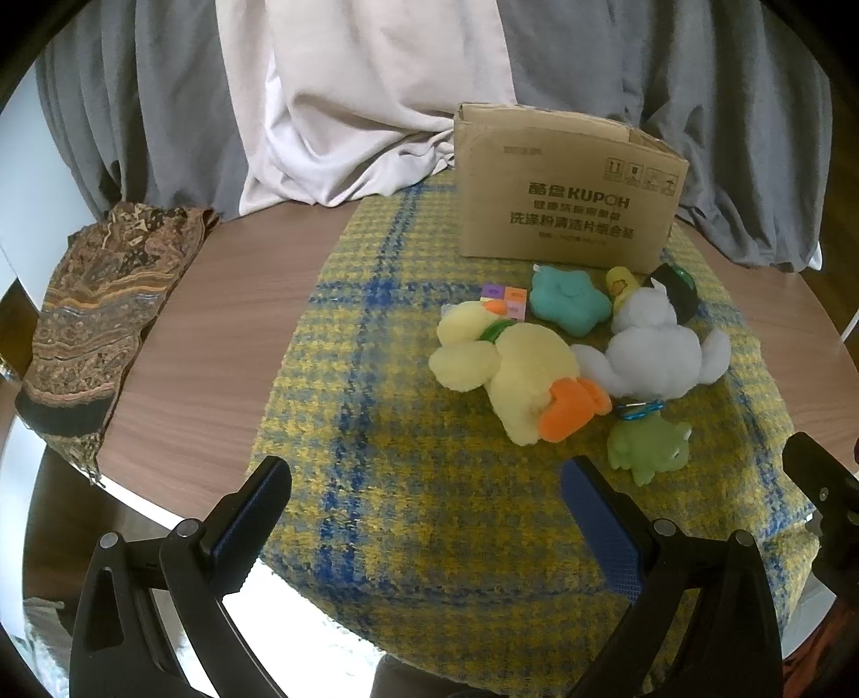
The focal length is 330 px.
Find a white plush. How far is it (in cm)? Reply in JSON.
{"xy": [654, 357], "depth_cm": 19.3}
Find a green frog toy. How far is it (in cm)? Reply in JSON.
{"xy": [648, 444], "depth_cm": 17.0}
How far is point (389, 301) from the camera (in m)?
0.314
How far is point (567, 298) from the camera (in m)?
0.265
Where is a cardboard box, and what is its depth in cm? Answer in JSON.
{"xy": [570, 187], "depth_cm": 25.4}
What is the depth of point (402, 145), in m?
0.472
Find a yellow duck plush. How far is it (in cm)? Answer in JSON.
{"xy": [526, 369], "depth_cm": 18.3}
